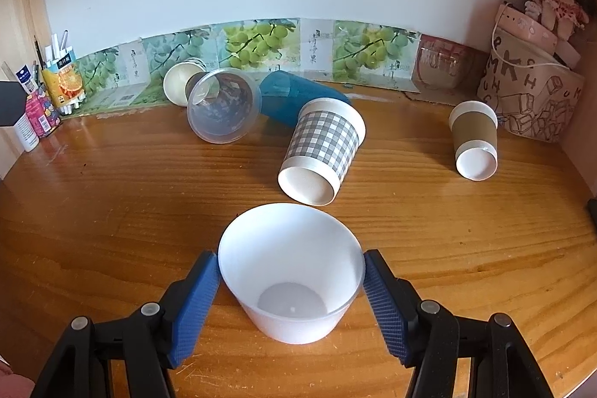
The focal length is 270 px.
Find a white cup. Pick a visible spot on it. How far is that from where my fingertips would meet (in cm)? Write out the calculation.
Where the fingertips would meet: pixel (293, 258), depth ~ 12.9 cm
White cup: pixel (329, 135), depth ~ 22.2 cm
Forward = object depth - fingertip depth = 22.2 - 12.9 = 9.3 cm
Right of the fingertips ~ 3.1 cm
Down from the fingertips ~ -7.9 cm
Distance = sqrt(forward**2 + right**2 + down**2) = sqrt(9.3**2 + 3.1**2 + (-7.9)**2) = 12.6 cm
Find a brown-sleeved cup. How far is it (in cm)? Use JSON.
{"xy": [472, 119], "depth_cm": 25.7}
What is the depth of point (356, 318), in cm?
17.2
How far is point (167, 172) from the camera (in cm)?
27.9
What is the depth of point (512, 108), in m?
0.32
